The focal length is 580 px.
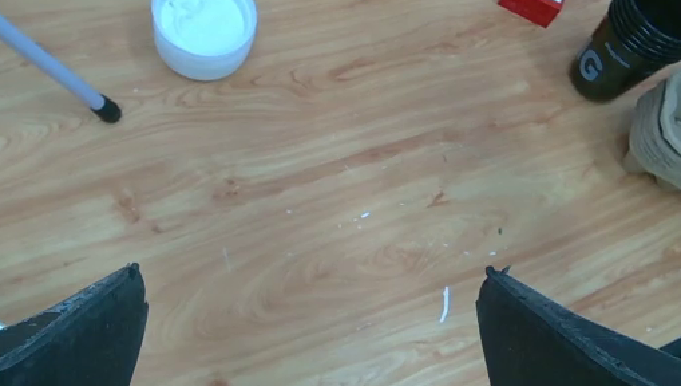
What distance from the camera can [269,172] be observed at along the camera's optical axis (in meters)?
0.53

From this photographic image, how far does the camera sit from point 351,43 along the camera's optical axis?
61.2 cm

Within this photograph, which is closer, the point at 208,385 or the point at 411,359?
the point at 208,385

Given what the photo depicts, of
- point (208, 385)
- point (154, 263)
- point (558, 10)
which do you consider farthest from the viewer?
point (558, 10)

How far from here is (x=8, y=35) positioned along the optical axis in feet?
1.28

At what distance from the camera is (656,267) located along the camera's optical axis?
580 millimetres

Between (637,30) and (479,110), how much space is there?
158 mm

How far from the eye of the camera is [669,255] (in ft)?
1.93

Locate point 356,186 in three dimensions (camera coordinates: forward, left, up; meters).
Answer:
(0.545, -0.014, 0.005)

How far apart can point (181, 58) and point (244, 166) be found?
11.1 cm

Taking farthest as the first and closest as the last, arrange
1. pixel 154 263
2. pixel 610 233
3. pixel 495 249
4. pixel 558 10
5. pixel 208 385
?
1. pixel 558 10
2. pixel 610 233
3. pixel 495 249
4. pixel 154 263
5. pixel 208 385

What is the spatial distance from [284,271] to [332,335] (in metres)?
0.07

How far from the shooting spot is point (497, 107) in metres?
0.62

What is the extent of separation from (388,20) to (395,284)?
29.4 cm

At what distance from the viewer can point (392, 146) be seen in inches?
22.49

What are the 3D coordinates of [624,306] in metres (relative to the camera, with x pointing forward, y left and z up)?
(0.555, -0.269, -0.108)

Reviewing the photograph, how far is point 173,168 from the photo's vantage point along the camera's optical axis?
1.684 feet

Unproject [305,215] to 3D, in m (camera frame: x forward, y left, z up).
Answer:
(0.523, 0.032, -0.020)

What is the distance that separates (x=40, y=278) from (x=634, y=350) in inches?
18.10

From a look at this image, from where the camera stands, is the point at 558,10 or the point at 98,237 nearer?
the point at 98,237

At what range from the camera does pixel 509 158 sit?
59.6 centimetres

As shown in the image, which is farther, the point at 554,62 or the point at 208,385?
the point at 554,62

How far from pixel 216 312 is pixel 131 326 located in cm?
34.6
